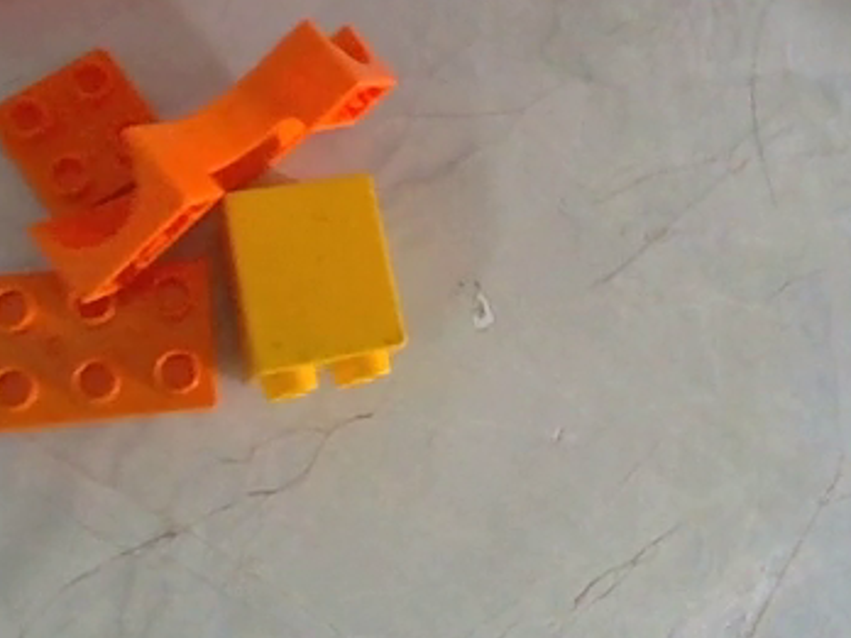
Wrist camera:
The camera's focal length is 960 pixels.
1. If this image were projected onto a see-through screen, is the small orange brick located at 72,128 on the left or right for viewers on the projector's side?
[1] right
[2] left
2
2. Which way should the camera turn, right or left, for the orange plate located at 89,343 to leave the frame before whatever is at the centre of the current view does?
[1] right
[2] left
1
3. Scanning the photo from top to bottom, do you reach the small orange brick located at 72,128 before the yellow brick located at 311,282?
[1] no
[2] yes
2
4. Sweeping the yellow brick located at 311,282 farther from the small orange brick located at 72,128: fingers go on which side of the yellow brick located at 311,282, left or right, in the camera view?
[1] right
[2] left
2
